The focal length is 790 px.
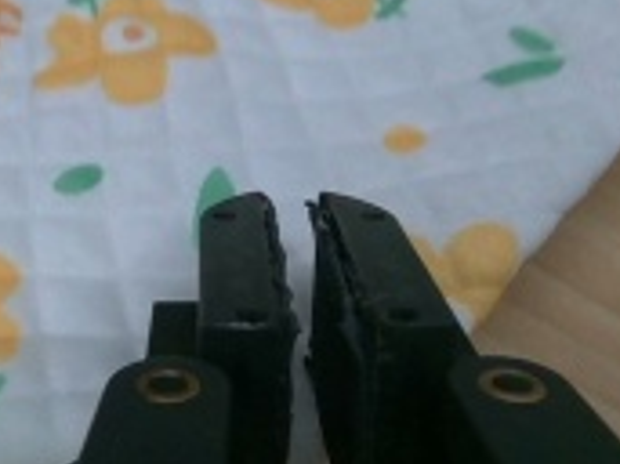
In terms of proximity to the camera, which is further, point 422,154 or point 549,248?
point 549,248

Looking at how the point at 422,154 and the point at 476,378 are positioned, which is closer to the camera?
the point at 476,378

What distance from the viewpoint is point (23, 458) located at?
3.27 inches

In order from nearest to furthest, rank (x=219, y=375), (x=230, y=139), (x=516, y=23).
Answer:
(x=219, y=375) → (x=230, y=139) → (x=516, y=23)

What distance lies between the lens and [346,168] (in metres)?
0.112

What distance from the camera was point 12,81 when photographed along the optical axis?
0.117 meters

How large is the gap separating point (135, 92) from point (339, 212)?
4.2 centimetres

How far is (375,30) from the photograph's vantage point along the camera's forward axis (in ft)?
0.458

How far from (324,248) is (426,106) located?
0.140ft

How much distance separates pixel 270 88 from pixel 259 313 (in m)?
0.055

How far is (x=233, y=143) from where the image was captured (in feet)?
0.364

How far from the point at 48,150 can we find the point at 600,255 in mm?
91

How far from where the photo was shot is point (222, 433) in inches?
2.49

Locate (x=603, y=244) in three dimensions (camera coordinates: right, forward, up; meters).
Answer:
(0.049, 0.139, -0.002)

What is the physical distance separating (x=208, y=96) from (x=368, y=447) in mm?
62

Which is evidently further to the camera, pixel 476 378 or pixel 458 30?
pixel 458 30

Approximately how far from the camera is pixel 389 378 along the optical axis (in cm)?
7.4

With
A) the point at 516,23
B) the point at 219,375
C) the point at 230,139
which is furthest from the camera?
the point at 516,23

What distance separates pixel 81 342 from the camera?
88 mm

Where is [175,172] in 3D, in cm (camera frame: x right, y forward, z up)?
(-1.8, 10.5, 0.8)

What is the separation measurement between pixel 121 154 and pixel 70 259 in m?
0.019

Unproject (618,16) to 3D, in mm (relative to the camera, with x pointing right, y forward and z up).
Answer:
(49, 133, 35)

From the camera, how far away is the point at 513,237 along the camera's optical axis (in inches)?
4.15
